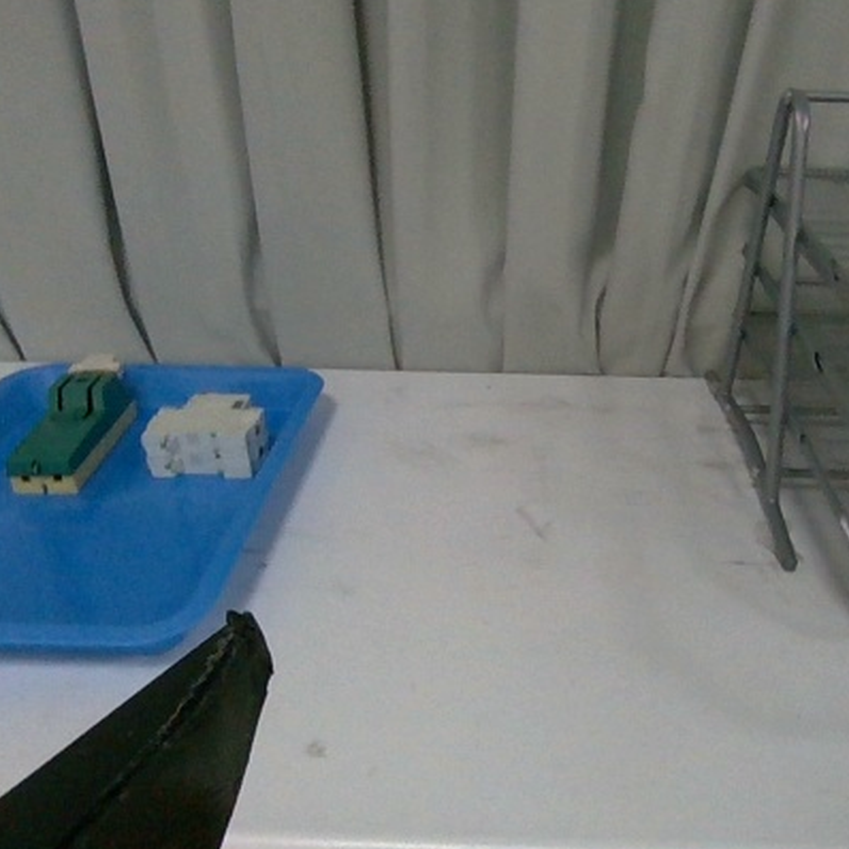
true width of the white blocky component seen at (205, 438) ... 0.084 m.
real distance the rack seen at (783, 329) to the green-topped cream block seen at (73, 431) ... 0.490 m.
